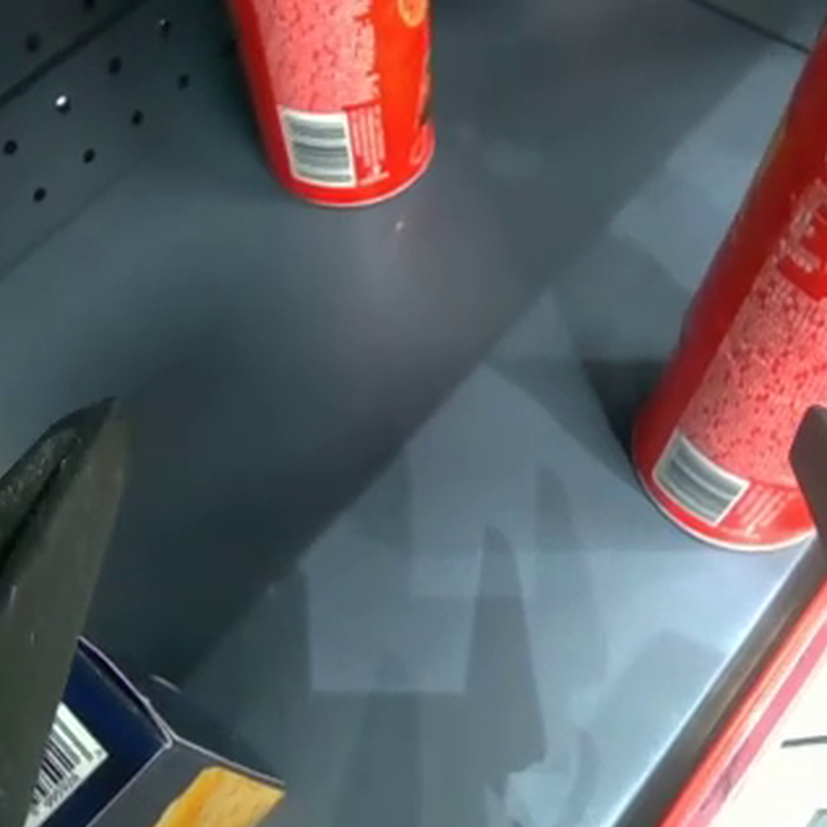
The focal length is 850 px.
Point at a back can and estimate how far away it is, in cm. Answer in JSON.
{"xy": [337, 95], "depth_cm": 26.8}
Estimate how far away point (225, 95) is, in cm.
35.0
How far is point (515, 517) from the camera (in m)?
0.27
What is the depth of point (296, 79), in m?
0.26
